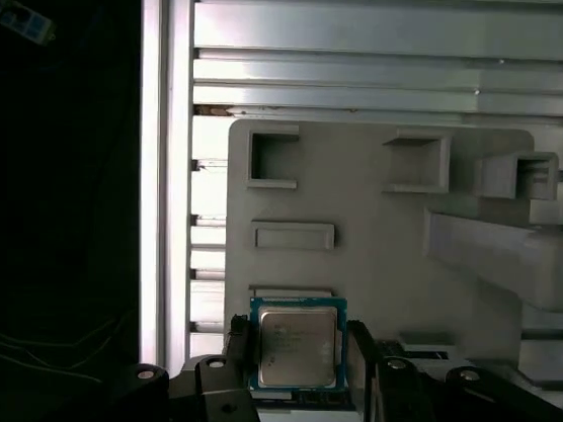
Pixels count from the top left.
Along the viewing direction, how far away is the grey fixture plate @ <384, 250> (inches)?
11.3 in
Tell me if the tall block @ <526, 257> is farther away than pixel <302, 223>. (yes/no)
no
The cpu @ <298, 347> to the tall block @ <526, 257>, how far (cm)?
9.8 cm
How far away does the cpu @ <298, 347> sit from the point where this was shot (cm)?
15.5 cm
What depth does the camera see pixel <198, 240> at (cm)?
29.5 cm
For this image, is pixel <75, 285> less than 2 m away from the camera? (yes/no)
yes
